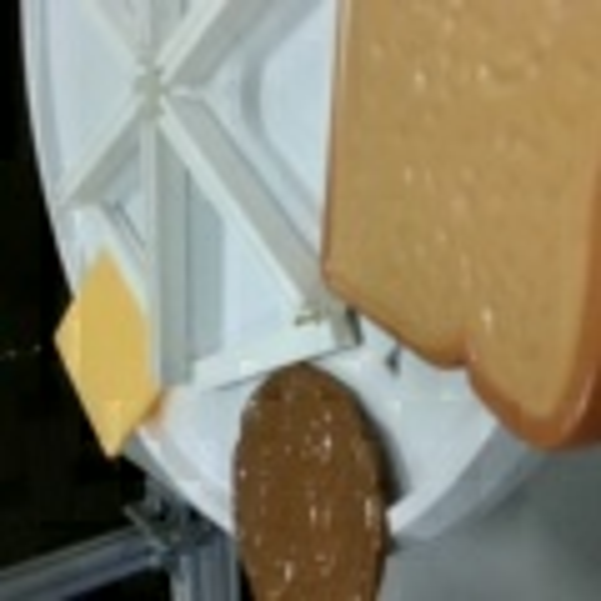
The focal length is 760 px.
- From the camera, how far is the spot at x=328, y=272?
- around 6.6 inches
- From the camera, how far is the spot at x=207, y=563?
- around 23.6 inches
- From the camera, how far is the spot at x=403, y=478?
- around 7.0 inches
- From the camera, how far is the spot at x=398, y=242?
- around 5.6 inches
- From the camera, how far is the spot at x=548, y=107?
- around 4.1 inches
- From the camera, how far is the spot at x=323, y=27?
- around 6.9 inches
